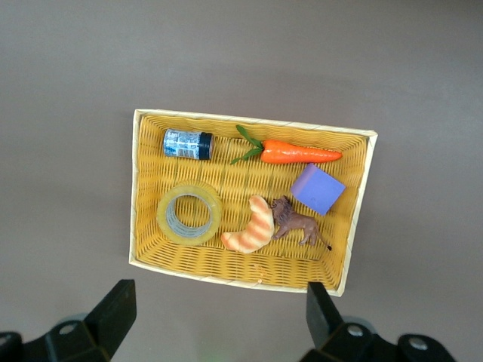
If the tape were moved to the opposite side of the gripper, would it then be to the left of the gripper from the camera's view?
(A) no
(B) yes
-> A
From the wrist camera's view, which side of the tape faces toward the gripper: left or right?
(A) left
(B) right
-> B
